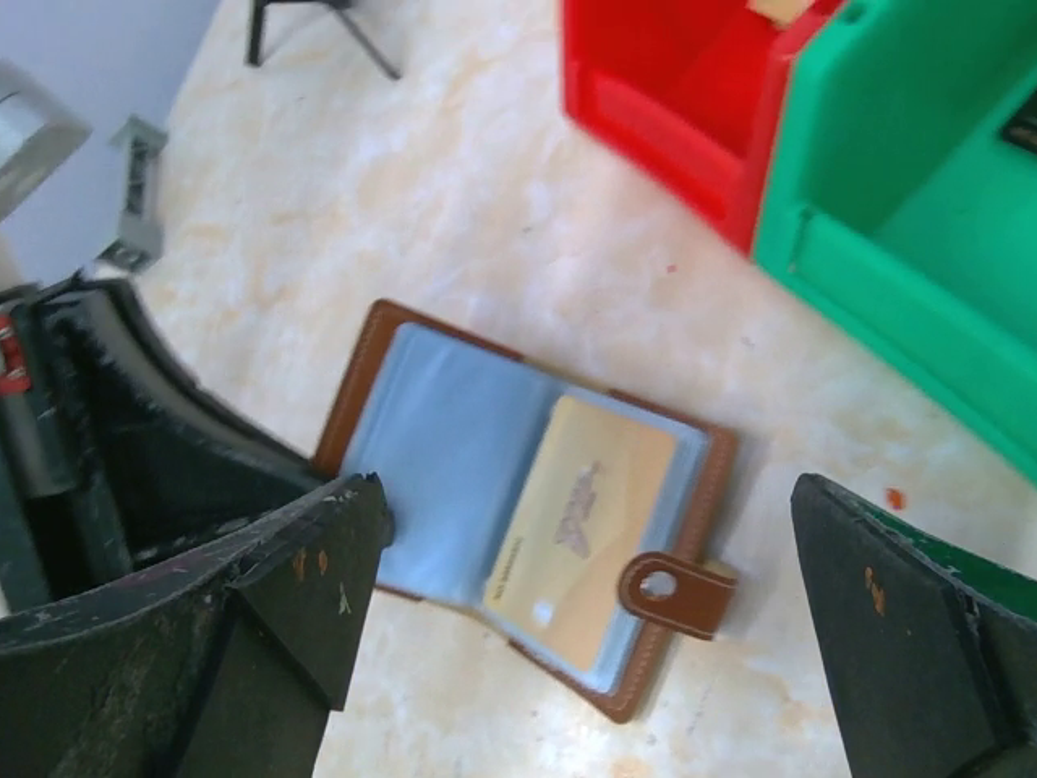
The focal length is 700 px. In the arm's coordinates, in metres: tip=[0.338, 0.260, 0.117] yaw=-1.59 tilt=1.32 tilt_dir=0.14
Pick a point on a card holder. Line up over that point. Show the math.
Card holder: at (446, 404)
Spot straight below the gripper: (749, 562)
Error right in the picture ~ -0.089 m
Error up in the picture ~ 0.056 m
Picture right, in the arm's axes = (cos(yaw), sin(yaw)) = (cos(-1.59), sin(-1.59)) = (-0.019, -1.000)
Picture up, in the arm's axes = (-sin(yaw), cos(yaw)) = (1.000, -0.019)
Move = error right * picture right + error up * picture up = -0.089 * (-0.019, -1.000) + 0.056 * (1.000, -0.019) = (0.058, 0.088) m
Target = tip + move = (0.338, 0.260) + (0.058, 0.088) = (0.396, 0.348) m
Length of the move = sqrt(0.058**2 + 0.088**2) = 0.105 m
Lined up before moving (within 0.02 m)? 0.105 >= 0.02, so no
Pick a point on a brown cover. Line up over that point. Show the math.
Brown cover: at (388, 315)
Spot straight below the gripper: (749, 562)
Error right in the picture ~ -0.097 m
Error up in the picture ~ 0.083 m
Picture right, in the arm's axes = (cos(yaw), sin(yaw)) = (cos(-1.59), sin(-1.59)) = (-0.019, -1.000)
Picture up, in the arm's axes = (-sin(yaw), cos(yaw)) = (1.000, -0.019)
Move = error right * picture right + error up * picture up = -0.097 * (-0.019, -1.000) + 0.083 * (1.000, -0.019) = (0.085, 0.095) m
Target = tip + move = (0.338, 0.260) + (0.085, 0.095) = (0.423, 0.355) m
Length of the move = sqrt(0.085**2 + 0.095**2) = 0.127 m
Lined up before moving (within 0.02 m)? 0.127 >= 0.02, so no
